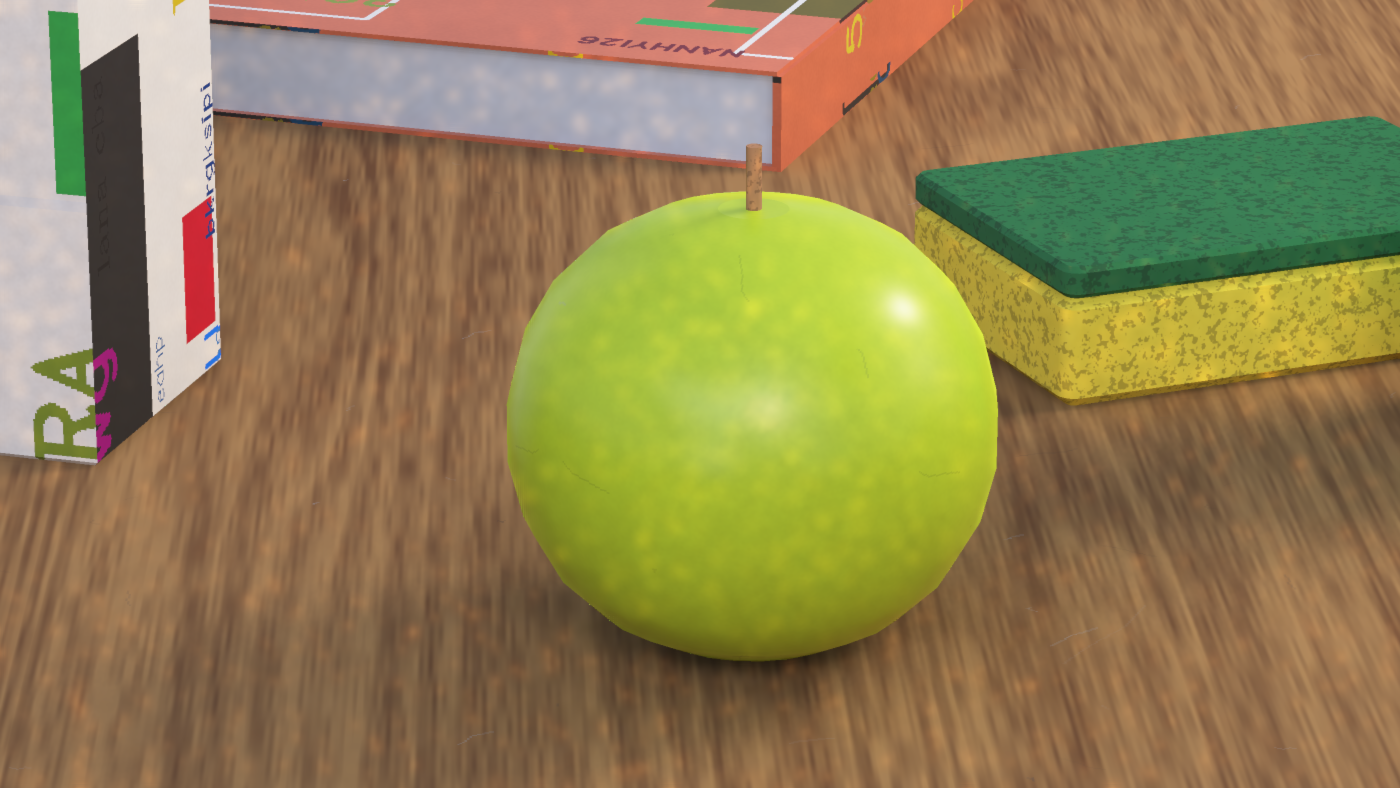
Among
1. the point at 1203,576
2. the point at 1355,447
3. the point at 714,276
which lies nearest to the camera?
the point at 714,276

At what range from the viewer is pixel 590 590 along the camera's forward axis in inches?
29.06

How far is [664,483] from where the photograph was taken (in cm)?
71.6

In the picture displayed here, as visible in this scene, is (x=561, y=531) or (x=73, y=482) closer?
(x=561, y=531)

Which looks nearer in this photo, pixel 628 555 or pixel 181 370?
pixel 628 555

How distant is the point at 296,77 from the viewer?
103.8 cm

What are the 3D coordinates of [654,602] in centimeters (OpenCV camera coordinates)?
(-0.7, 3.2, 72.9)

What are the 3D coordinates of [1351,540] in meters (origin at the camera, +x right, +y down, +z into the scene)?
(0.110, 0.025, 0.804)

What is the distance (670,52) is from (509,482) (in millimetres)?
205

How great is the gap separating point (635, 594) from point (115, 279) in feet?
0.49

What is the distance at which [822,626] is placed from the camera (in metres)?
0.73

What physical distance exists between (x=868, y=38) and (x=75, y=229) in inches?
11.08

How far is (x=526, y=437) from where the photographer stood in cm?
73.5

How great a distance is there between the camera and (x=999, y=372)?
0.89m

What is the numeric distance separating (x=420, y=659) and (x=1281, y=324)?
20.3cm

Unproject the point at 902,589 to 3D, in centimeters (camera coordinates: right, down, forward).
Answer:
(3.1, 3.0, 73.4)

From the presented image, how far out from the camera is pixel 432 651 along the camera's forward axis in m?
0.76

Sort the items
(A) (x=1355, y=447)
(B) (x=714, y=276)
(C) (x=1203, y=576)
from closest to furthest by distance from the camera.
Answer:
(B) (x=714, y=276), (C) (x=1203, y=576), (A) (x=1355, y=447)

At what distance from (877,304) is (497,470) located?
0.427ft

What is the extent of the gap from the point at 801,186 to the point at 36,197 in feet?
0.72

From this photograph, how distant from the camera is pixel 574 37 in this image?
1024mm

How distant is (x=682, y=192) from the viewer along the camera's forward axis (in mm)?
992

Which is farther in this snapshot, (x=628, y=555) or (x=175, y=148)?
(x=175, y=148)
